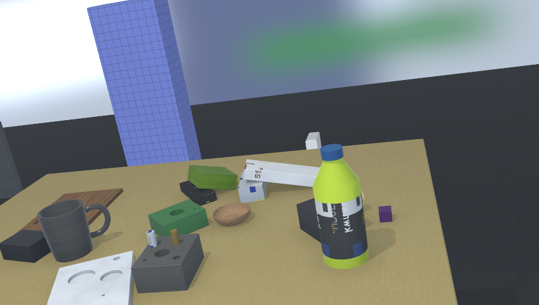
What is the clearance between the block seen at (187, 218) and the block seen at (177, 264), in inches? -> about 2 inches
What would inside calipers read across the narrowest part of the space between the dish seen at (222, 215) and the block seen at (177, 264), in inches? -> about 4 inches
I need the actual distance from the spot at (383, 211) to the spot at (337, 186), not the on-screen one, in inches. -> about 7 inches
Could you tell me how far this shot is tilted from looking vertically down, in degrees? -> about 72°
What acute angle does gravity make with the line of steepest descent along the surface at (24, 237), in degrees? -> about 90°
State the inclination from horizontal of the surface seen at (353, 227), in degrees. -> about 90°
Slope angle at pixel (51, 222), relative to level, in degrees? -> about 89°
